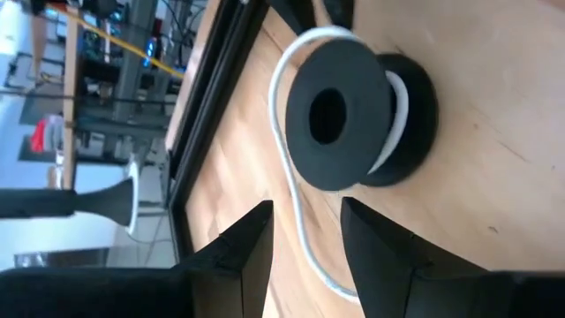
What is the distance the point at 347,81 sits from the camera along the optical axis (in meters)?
0.12

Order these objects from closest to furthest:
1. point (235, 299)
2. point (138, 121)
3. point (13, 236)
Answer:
point (235, 299)
point (138, 121)
point (13, 236)

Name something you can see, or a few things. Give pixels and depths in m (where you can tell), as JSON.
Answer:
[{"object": "white cord", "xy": [296, 191]}, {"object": "spool", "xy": [340, 111], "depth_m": 0.132}]

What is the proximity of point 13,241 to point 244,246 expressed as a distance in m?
5.71

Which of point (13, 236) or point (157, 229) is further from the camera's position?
point (13, 236)

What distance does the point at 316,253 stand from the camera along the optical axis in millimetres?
182

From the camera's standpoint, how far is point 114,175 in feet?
10.93

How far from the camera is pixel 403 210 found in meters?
0.14

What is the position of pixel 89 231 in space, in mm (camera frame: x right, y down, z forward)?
(-3127, 1121, 4533)

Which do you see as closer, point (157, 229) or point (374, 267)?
point (374, 267)

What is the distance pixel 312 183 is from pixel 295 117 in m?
0.04

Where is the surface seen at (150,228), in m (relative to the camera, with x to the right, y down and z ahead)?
(-1.690, 0.836, 3.580)

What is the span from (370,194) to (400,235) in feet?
0.26

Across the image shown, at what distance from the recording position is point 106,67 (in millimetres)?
1969

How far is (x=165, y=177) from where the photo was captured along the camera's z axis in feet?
1.37

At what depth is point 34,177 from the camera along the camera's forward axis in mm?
3338

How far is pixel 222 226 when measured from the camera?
0.30 m
